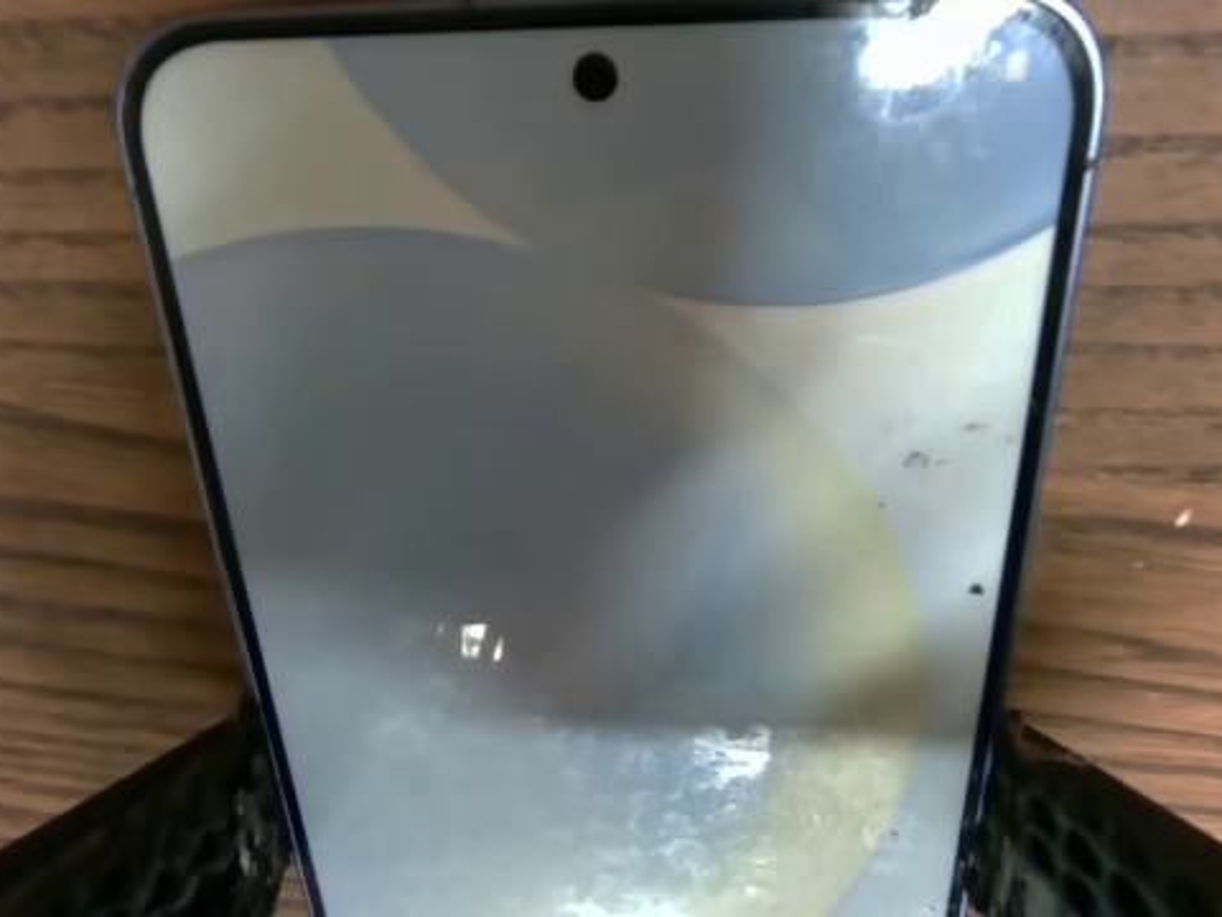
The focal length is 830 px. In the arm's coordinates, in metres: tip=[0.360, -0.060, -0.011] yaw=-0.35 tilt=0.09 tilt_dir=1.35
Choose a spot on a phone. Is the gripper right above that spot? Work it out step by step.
Phone: pixel (614, 266)
Going straight down, the gripper lands at: (627, 752)
Offset right in the image ~ -0.001 m
Offset up in the image ~ 0.056 m
Image right, in the arm's axes = (cos(yaw), sin(yaw)) = (cos(-0.35), sin(-0.35)) = (0.939, -0.343)
Image up, in the arm's axes = (-sin(yaw), cos(yaw)) = (0.343, 0.939)
Move = offset right * image right + offset up * image up = -0.001 * (0.939, -0.343) + 0.056 * (0.343, 0.939) = (0.018, 0.053) m
Target = tip + move = (0.360, -0.060) + (0.018, 0.053) = (0.378, -0.007) m
Distance to move = sqrt(0.018**2 + 0.053**2) = 0.056 m
Lined up (within 0.02 m)? 0.056 >= 0.02, so no
